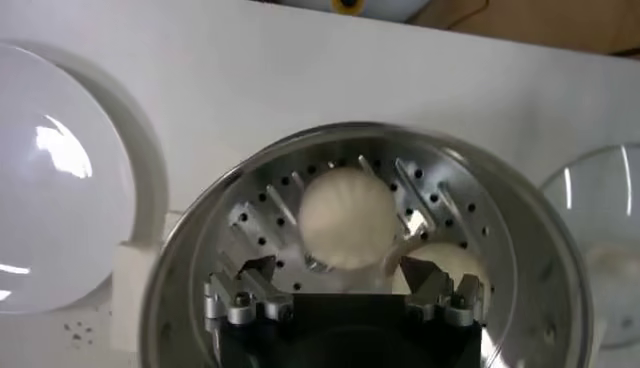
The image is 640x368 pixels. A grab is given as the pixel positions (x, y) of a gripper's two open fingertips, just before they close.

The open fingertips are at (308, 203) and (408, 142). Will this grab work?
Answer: No

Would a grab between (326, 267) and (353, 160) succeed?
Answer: Yes

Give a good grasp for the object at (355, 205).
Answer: [[291, 232], [403, 194]]

